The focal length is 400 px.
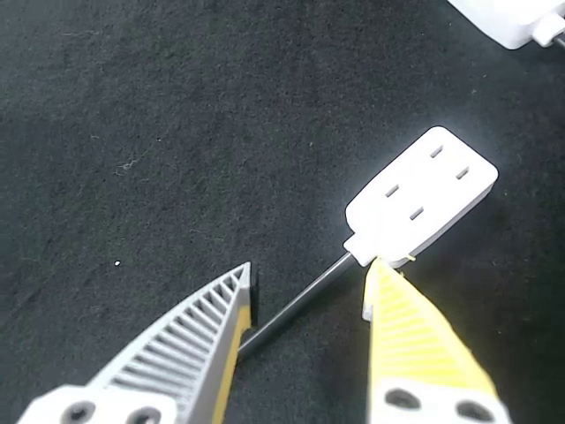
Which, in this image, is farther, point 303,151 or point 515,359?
point 303,151

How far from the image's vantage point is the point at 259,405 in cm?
15.1

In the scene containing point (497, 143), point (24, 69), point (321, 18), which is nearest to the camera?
point (497, 143)

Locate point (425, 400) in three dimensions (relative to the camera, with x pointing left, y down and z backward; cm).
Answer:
(-2.8, 3.6, -7.5)

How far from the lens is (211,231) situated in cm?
17.9

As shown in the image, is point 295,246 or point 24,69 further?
point 24,69

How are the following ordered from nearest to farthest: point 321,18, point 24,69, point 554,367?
point 554,367, point 321,18, point 24,69

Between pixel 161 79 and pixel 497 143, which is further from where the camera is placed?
pixel 161 79

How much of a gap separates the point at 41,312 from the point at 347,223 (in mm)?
146

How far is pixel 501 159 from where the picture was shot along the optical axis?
15.8 centimetres

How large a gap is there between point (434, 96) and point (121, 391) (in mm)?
161

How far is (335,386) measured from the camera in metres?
0.147

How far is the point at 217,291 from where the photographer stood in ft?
0.392

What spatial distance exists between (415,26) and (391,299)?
0.449 ft

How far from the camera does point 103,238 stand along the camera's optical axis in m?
0.192

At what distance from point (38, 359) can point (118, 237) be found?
63mm

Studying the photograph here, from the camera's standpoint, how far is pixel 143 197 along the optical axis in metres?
0.194

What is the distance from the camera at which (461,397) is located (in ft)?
0.248

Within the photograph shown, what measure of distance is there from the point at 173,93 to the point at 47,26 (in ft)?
0.372

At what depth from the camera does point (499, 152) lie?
0.159 metres

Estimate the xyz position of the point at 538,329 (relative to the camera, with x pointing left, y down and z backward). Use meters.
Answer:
(-0.090, 0.042, -0.137)

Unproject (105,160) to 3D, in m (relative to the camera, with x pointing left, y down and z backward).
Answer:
(0.086, -0.024, -0.207)

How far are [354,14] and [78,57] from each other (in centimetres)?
15.9
